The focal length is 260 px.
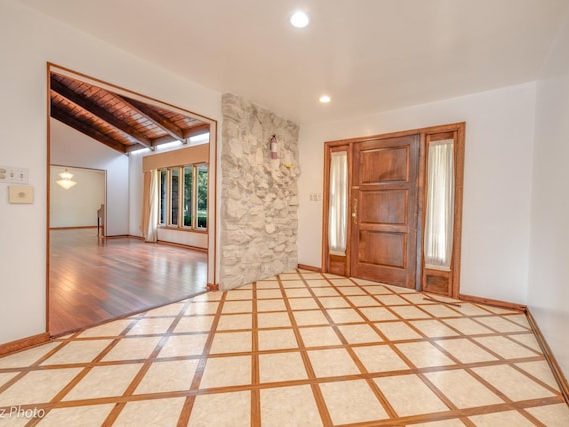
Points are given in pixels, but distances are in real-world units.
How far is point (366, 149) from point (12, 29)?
358 centimetres

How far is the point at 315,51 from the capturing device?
228 centimetres

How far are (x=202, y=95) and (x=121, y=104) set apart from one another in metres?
3.61

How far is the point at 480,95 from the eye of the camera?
290cm

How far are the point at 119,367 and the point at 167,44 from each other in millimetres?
2502

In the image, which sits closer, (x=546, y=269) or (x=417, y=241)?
(x=546, y=269)

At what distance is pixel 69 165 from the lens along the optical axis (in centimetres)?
774

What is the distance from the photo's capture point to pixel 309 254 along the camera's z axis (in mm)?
4306

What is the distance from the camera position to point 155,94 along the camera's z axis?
2639mm

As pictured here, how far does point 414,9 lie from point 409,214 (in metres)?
2.27

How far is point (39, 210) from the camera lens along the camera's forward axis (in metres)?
2.01

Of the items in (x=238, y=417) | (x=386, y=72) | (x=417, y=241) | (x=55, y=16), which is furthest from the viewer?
(x=417, y=241)

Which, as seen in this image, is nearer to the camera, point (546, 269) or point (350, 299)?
point (546, 269)

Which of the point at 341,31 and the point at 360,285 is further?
the point at 360,285

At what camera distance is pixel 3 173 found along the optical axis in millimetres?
1847

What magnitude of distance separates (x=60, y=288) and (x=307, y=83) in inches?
149

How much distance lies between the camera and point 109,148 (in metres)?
8.19

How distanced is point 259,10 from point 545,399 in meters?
3.00

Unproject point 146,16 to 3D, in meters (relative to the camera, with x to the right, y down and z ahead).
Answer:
(-1.01, -1.44, 1.96)

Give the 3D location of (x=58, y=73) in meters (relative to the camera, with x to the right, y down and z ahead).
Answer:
(-1.75, -1.08, 2.10)

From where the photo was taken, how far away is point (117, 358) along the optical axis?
1.82 m

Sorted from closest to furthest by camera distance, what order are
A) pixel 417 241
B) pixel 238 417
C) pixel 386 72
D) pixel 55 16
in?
1. pixel 238 417
2. pixel 55 16
3. pixel 386 72
4. pixel 417 241

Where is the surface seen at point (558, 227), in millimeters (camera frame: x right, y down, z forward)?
(1957, 100, 1784)
